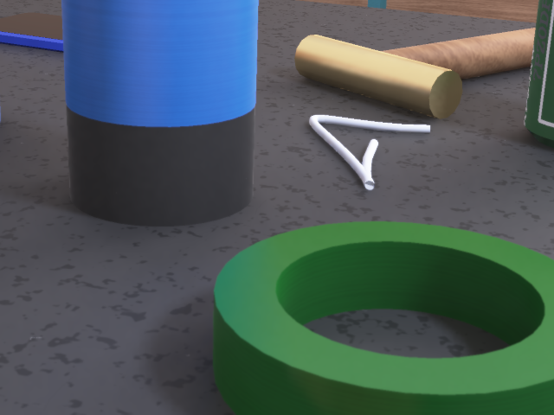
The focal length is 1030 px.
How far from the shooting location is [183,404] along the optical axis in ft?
0.910

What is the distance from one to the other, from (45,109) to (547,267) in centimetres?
32.0

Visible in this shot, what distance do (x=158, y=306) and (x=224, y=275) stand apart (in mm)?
42

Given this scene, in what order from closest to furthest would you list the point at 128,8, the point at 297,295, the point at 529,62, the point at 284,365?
the point at 284,365 < the point at 297,295 < the point at 128,8 < the point at 529,62

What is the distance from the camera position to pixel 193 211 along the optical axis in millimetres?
398

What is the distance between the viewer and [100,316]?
0.325m

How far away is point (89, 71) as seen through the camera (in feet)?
1.256

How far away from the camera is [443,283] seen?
1.076 feet

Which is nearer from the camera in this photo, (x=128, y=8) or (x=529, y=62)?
(x=128, y=8)

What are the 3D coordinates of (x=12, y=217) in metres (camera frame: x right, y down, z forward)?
(-0.103, 0.004, 0.401)

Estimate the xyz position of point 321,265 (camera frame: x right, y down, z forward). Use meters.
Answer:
(0.014, 0.018, 0.321)

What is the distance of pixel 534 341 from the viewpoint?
0.872 feet

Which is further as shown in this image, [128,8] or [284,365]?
[128,8]

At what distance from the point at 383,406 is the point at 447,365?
0.071 ft

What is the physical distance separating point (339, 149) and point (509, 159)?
3.23 inches

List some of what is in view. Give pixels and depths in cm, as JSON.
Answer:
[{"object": "hammer", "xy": [410, 76], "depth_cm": 55.4}]

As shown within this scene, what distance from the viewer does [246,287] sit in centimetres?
29.1

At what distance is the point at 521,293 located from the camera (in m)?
0.305
